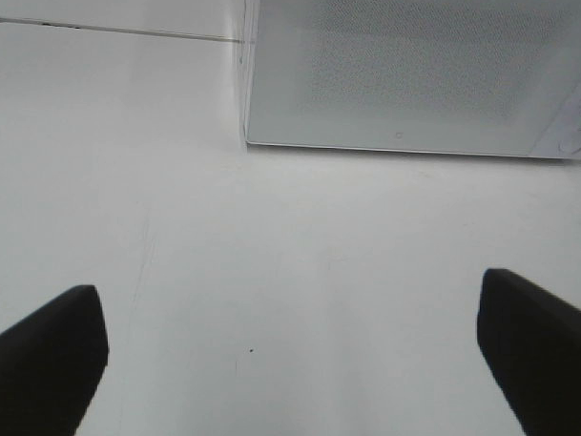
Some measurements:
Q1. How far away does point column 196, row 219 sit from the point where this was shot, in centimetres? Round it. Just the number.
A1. 40

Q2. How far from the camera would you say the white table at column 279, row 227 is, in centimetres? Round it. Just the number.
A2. 40

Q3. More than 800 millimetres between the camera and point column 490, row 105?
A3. No

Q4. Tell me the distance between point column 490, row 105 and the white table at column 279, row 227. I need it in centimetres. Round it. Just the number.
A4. 23

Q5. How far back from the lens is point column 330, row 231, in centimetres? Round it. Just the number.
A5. 40

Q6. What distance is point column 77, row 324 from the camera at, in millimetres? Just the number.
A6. 108

